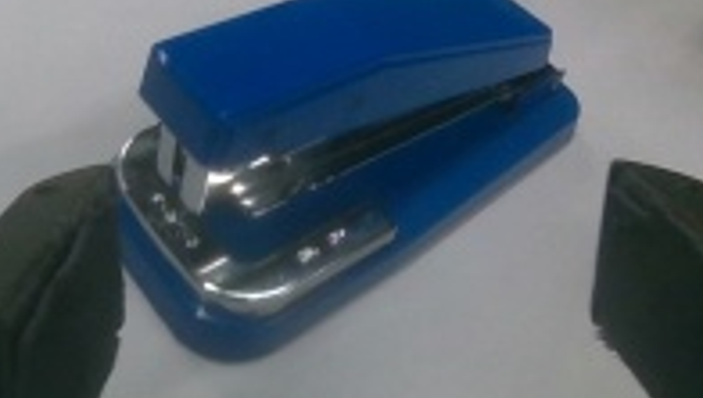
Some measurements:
greater camera distance (the spot at pixel column 493, row 385, the spot at pixel column 321, row 41) = spot at pixel column 493, row 385
farther one between the spot at pixel column 148, row 356 and the spot at pixel column 209, row 159 = spot at pixel column 148, row 356
the stapler at column 353, row 148 range from camera (cm) = 17.4
